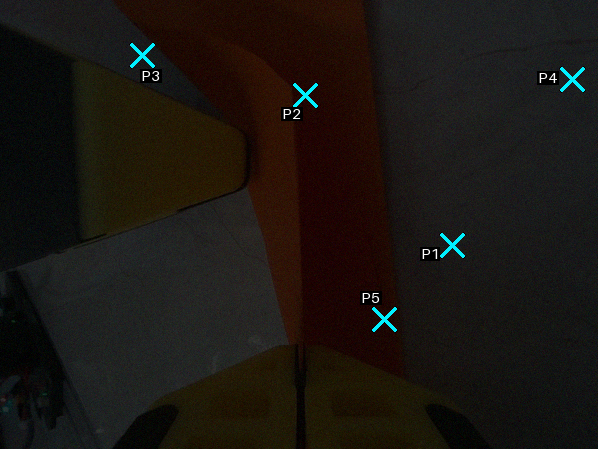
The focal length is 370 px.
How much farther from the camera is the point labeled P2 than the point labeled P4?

3 centimeters

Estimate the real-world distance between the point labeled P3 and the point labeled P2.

11 centimeters

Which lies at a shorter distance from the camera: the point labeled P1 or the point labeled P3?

the point labeled P1

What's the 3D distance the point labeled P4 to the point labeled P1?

3 centimeters

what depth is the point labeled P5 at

9 centimeters

